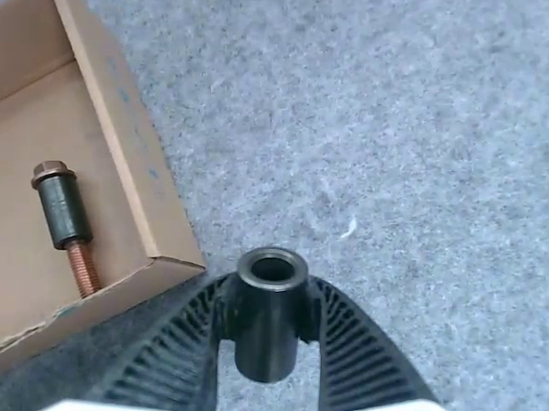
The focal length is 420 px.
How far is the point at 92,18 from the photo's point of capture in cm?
22.4

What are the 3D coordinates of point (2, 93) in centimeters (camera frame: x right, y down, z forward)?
(-16.0, -6.6, 25.5)

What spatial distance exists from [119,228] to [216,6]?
13.6 centimetres

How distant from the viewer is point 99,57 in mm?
203

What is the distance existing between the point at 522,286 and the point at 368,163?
0.086 meters

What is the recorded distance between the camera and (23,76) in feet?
0.824

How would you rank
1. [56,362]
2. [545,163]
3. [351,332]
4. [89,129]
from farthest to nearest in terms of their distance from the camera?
[89,129], [56,362], [545,163], [351,332]

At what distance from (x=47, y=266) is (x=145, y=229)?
96 millimetres

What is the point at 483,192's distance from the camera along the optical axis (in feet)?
0.612

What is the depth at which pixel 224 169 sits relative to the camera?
217 mm

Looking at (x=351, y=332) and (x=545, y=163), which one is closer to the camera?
(x=351, y=332)

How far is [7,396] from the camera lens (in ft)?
0.710

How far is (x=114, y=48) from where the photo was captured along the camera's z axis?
0.235 meters

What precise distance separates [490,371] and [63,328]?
0.184m

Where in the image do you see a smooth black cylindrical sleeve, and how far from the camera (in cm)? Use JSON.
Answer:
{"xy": [266, 339], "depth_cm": 11.0}

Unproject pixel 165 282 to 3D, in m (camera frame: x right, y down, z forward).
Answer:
(-0.050, 0.035, 0.194)

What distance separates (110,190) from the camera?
22.8 cm

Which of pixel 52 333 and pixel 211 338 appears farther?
pixel 52 333
